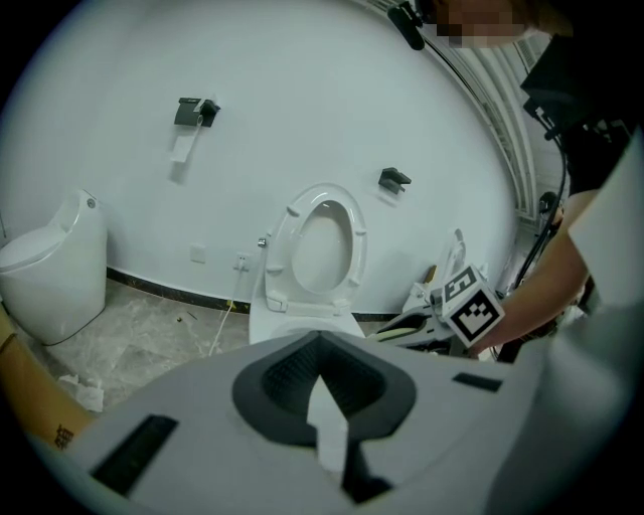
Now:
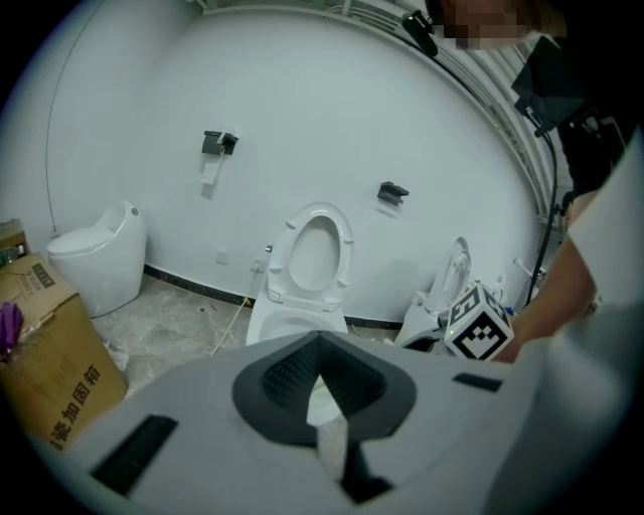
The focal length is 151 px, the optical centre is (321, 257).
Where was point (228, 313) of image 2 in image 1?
[211, 321]
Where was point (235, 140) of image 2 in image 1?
[217, 109]
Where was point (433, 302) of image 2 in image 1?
hidden
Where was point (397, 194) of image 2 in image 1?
[399, 182]
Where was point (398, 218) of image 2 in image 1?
[398, 207]
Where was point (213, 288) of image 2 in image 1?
[191, 292]
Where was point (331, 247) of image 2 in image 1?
[339, 240]
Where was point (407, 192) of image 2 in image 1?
[409, 180]
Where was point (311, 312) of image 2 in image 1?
[320, 319]
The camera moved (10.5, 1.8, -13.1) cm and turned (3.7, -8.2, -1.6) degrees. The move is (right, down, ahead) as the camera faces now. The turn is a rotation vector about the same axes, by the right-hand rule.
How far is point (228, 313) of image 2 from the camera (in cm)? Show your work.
Same point in image 1: (211, 321)
Lens distortion: too large to triangulate
Depth by eye ≈ 91.8 cm
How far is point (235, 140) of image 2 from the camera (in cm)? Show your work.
Same point in image 1: (217, 109)
Lens distortion: too large to triangulate
Depth by eye ≈ 71.2 cm
